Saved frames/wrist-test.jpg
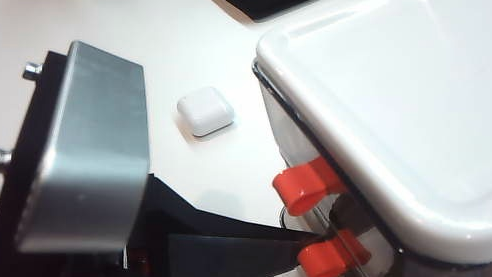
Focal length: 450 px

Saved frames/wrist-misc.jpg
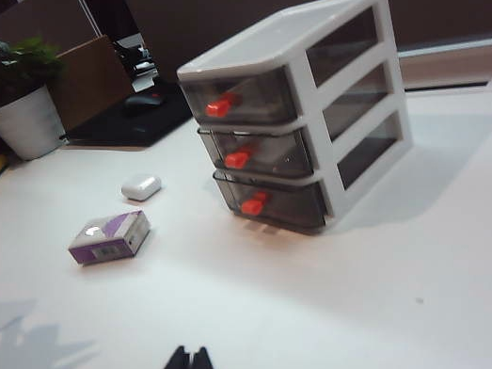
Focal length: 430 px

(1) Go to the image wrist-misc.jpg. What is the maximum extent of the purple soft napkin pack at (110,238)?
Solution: 3.6 inches
